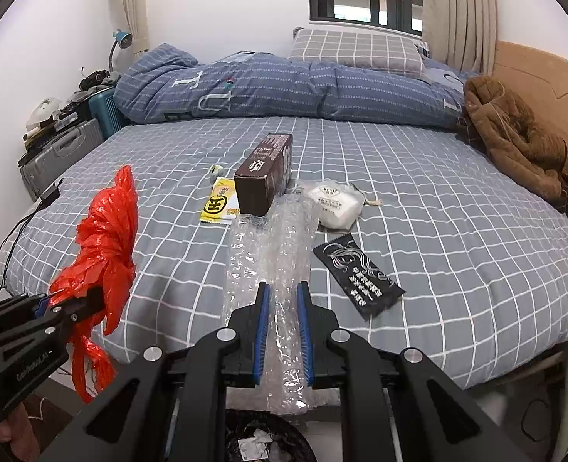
<question>From where the camera stands, is the black sachet at (358, 275) or the blue duvet at (279, 88) closer?
(a) the black sachet
(b) the blue duvet</question>
<answer>(a) the black sachet</answer>
<question>Work out how much farther the yellow packet at (219, 204) lies from the camera than the brown box at (265, 172) does.
(a) 3.4 in
(b) 1.8 in
(c) 1.0 in
(d) 6.4 in</question>
<answer>(a) 3.4 in</answer>
<question>What's the distance to the white pouch at (335, 204) from the camera position?
(a) 19.0 in
(b) 13.0 in
(c) 8.9 in</question>
<answer>(b) 13.0 in</answer>
